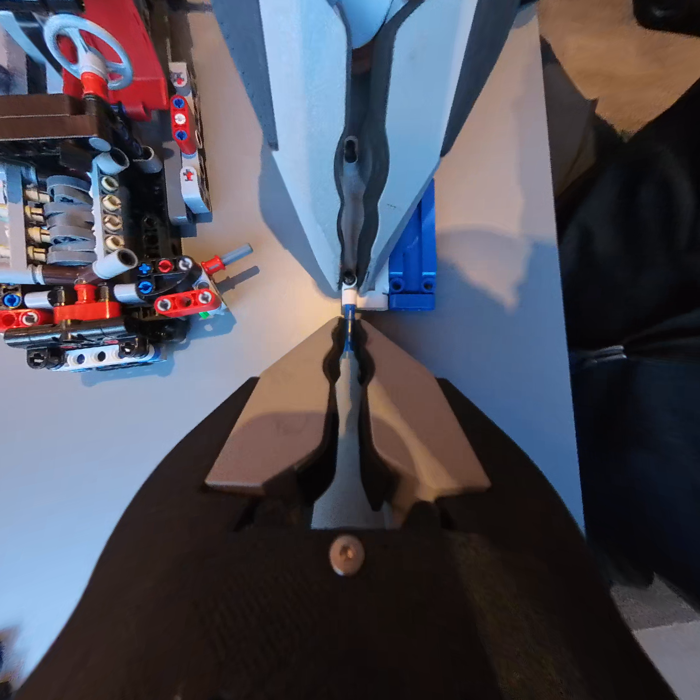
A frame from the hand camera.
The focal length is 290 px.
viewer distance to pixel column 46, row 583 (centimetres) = 12.7
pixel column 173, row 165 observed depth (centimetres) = 14.1
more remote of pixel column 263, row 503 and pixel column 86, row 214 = pixel column 86, row 214
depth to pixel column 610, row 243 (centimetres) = 17.9
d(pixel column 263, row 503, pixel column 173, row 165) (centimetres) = 15.9
